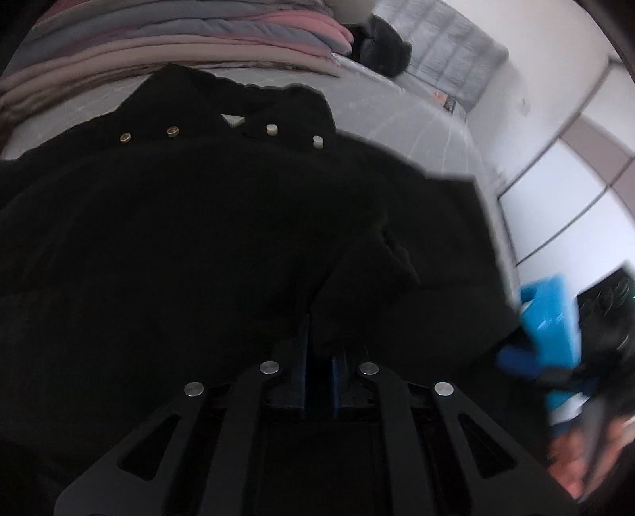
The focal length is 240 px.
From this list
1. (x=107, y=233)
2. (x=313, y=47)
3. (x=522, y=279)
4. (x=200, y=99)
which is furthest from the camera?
(x=522, y=279)

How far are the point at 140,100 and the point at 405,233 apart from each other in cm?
31.0

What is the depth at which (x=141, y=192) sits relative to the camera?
0.134 metres

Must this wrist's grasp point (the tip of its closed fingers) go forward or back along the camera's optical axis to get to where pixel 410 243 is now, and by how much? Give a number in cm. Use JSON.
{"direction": "forward", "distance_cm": 6.7}

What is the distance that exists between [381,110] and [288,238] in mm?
514

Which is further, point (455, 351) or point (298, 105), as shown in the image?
point (298, 105)

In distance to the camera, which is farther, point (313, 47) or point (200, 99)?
point (313, 47)

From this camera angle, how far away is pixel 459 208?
256 mm

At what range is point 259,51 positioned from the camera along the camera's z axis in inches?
15.32

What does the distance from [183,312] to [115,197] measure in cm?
9.8

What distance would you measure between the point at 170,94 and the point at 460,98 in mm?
1750

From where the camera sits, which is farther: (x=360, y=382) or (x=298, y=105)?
(x=298, y=105)

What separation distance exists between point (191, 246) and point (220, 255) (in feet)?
0.065

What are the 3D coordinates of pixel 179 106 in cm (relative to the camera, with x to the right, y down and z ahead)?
(-13.5, -15.1, 18.2)

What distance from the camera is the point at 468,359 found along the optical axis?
0.484 feet

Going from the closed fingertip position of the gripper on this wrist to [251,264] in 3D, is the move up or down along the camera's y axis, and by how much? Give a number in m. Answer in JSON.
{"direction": "up", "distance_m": 0.031}

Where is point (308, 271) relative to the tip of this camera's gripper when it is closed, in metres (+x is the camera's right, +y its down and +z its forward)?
(-0.003, -0.027, 0.011)

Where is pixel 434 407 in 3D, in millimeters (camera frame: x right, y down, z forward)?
(39, 49, 62)

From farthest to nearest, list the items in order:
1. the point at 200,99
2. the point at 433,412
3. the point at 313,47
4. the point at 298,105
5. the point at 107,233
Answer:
the point at 313,47 → the point at 298,105 → the point at 200,99 → the point at 107,233 → the point at 433,412

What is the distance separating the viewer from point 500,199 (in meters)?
1.638

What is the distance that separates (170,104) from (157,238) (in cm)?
15.9

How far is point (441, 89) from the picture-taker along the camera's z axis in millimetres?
1175

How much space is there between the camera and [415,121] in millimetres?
565

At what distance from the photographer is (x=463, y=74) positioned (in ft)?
3.444

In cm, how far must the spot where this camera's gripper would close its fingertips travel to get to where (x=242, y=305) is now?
4.0

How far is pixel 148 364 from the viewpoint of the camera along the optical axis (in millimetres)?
100

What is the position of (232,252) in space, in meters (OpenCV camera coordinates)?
(-0.049, -0.003, 0.139)
